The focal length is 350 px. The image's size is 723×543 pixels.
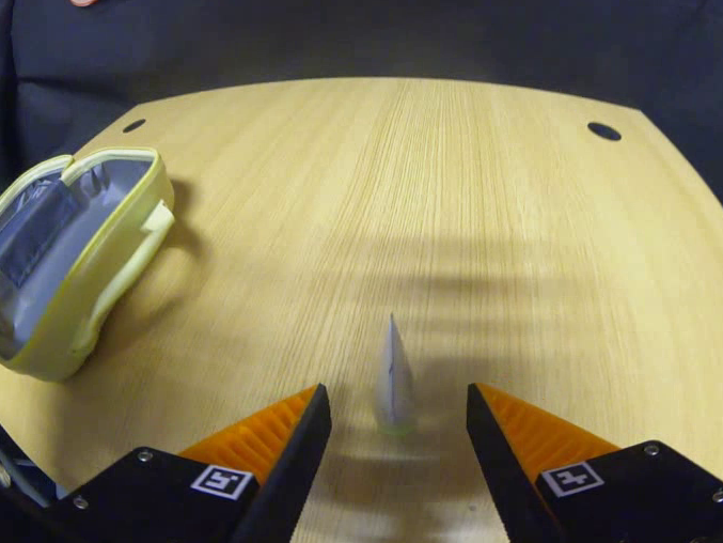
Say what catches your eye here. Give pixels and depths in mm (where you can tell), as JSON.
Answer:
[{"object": "small tube", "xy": [394, 376]}, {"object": "table", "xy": [453, 195], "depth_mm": 301}]

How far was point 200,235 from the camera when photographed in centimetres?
30.0

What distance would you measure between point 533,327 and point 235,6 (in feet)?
2.130

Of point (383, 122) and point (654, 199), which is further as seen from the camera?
point (383, 122)

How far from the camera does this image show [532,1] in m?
0.292

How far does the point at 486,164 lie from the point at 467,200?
69 millimetres

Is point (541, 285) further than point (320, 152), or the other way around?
point (320, 152)

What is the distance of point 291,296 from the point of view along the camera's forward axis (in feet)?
0.830

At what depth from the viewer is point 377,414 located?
19.2cm

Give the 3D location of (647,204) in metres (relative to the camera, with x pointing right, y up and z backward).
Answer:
(0.301, 0.074, -0.264)

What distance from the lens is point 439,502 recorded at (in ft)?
0.497

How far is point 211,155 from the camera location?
0.389 metres

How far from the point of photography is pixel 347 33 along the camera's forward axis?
417mm

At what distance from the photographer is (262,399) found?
0.204 m

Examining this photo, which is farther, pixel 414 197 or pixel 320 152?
pixel 320 152

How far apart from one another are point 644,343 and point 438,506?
7.54 inches

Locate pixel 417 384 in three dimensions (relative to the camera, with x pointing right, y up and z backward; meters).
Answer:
(0.033, -0.080, -0.202)

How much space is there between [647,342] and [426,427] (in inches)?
6.97
